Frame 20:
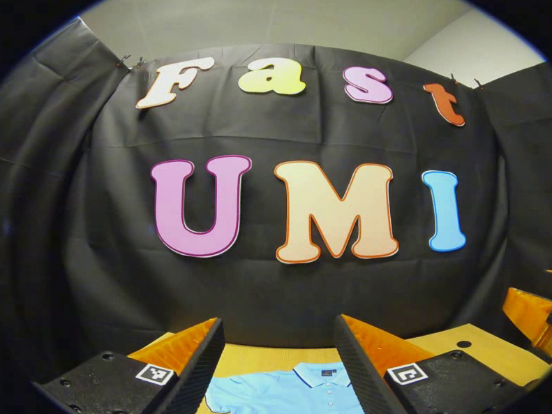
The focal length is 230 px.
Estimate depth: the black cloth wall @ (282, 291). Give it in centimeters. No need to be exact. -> 53
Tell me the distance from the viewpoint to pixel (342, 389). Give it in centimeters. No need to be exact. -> 30
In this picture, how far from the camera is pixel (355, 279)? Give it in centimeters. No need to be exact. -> 52
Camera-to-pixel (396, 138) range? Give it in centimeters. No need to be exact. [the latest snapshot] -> 61
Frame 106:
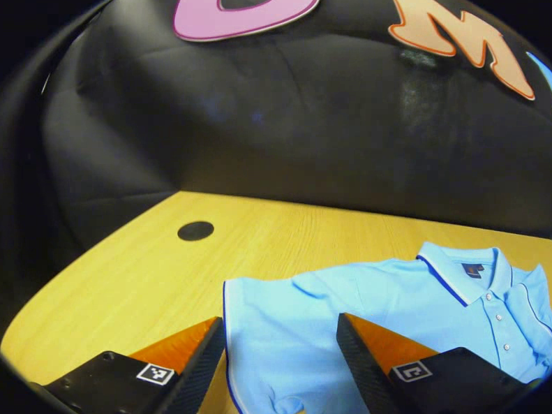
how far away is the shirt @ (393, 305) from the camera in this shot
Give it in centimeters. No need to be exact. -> 16
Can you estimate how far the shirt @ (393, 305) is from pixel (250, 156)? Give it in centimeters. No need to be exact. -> 29
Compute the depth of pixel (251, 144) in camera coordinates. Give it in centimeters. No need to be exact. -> 32
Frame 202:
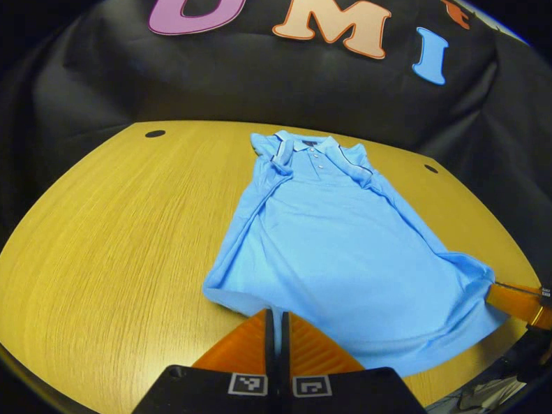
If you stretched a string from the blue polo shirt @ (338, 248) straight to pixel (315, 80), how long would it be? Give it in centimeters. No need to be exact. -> 53
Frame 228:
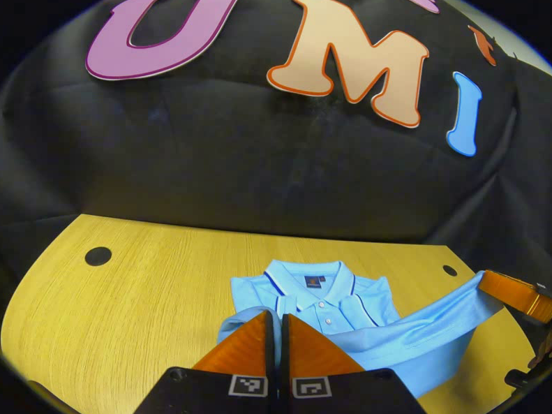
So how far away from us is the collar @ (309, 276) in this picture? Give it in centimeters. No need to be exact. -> 34
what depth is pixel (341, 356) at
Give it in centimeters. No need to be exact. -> 8
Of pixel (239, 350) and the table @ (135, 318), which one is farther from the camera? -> table @ (135, 318)
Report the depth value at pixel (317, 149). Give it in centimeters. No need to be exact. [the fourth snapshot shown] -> 37
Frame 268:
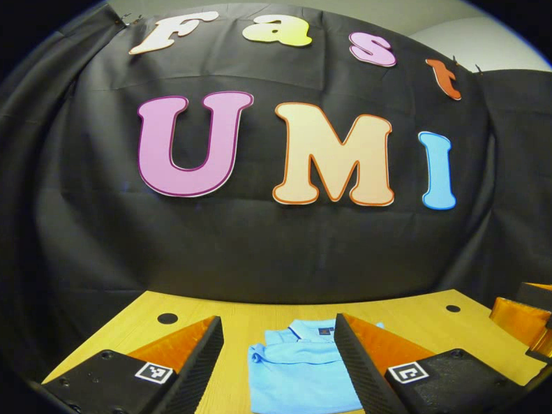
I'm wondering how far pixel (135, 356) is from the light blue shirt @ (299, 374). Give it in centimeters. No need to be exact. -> 33
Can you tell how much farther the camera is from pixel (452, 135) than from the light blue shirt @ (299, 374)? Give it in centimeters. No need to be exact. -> 29
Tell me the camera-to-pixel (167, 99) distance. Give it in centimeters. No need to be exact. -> 49
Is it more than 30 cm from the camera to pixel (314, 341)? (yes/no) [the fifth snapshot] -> Yes.
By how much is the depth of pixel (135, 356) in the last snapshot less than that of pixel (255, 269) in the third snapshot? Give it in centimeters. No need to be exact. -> 14
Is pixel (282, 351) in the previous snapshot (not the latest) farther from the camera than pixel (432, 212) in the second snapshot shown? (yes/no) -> No.
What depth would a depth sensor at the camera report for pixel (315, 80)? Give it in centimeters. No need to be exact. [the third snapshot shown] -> 52
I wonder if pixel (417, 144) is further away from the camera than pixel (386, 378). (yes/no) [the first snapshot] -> Yes.
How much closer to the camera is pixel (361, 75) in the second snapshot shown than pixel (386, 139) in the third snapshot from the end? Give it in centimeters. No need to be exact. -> 42
